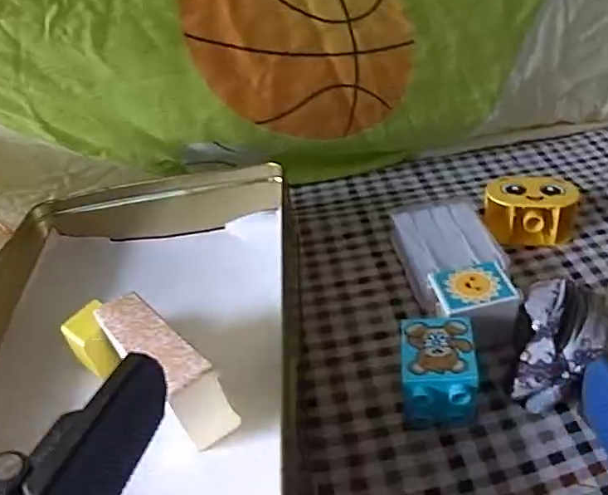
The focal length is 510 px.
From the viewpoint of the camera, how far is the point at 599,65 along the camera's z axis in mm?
362

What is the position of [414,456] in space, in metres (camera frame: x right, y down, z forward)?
(0.044, 0.089, 0.198)

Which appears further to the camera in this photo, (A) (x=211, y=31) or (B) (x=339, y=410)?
(A) (x=211, y=31)

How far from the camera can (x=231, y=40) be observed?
29.8 cm

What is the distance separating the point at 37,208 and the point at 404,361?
284 millimetres

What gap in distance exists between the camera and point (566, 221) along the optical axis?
28.8 cm

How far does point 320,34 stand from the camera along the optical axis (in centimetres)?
30.9

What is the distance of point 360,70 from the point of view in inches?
12.81

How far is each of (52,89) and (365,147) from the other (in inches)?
9.10

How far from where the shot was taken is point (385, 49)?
1.057ft

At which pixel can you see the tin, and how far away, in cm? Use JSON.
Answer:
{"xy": [286, 310], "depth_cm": 21.7}

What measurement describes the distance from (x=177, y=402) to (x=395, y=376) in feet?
0.339

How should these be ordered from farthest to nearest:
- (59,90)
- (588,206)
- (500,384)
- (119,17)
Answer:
(588,206) → (59,90) → (119,17) → (500,384)

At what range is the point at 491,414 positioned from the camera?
0.207 meters

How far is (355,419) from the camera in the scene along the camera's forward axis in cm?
21.9

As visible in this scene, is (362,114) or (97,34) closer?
(97,34)

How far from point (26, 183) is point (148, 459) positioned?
0.244m

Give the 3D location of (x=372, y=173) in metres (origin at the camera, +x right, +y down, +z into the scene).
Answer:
(0.055, -0.060, 0.408)
